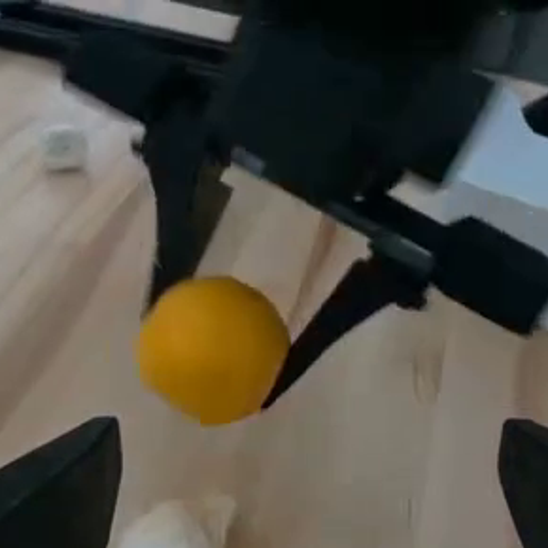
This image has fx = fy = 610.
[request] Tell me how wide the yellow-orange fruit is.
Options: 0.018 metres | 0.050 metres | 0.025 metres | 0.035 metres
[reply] 0.050 metres
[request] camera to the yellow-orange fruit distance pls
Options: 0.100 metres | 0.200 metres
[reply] 0.200 metres
